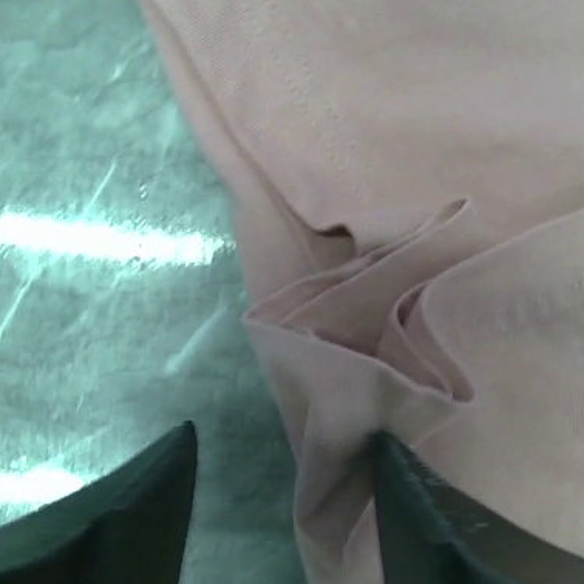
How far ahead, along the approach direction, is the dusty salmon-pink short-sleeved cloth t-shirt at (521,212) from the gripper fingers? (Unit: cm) 6.4 centimetres
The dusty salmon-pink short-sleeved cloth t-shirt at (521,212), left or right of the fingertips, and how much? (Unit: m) Right by 0.066 metres
